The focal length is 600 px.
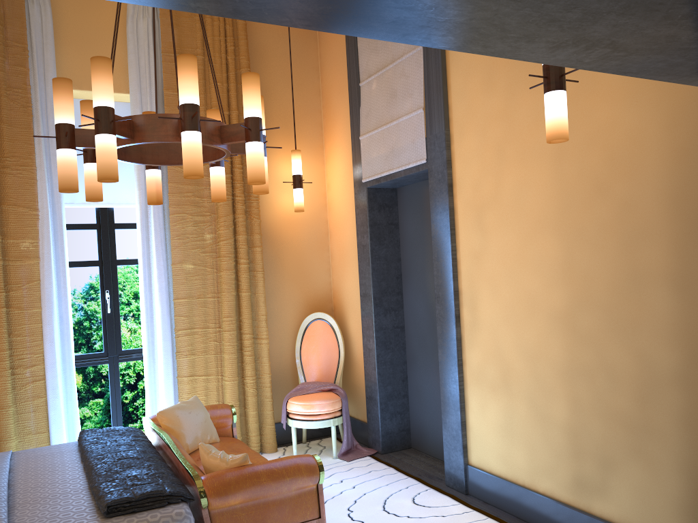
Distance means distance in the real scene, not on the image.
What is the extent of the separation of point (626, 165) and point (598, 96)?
1.25 feet

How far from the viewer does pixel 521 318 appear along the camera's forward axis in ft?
11.3

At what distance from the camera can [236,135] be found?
2.95 meters

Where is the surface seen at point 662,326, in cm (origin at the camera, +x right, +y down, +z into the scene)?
(139, 23, 267)

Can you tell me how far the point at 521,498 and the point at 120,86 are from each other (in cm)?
415

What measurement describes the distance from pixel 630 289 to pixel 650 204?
399 millimetres

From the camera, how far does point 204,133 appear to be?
2.89 m

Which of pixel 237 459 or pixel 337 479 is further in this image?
pixel 337 479

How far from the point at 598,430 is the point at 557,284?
76 cm

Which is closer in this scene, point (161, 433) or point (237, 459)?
point (237, 459)

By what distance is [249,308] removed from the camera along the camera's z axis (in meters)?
5.00

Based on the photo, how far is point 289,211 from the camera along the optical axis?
542 centimetres

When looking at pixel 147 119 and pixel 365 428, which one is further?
pixel 365 428

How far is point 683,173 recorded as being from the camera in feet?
8.35

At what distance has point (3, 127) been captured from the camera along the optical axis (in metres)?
4.25

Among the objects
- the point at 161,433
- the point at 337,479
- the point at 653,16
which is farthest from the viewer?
the point at 337,479

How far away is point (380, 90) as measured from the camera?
4603 mm

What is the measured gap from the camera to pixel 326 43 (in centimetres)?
545

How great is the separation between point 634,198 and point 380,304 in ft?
8.05

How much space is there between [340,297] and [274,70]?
211 cm

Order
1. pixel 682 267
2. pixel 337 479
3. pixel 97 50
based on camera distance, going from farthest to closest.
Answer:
pixel 97 50
pixel 337 479
pixel 682 267

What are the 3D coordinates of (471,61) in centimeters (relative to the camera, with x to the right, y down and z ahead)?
(75, -130, 371)

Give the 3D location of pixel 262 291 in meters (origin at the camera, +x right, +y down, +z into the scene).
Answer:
(-0.73, 0.14, 5.07)
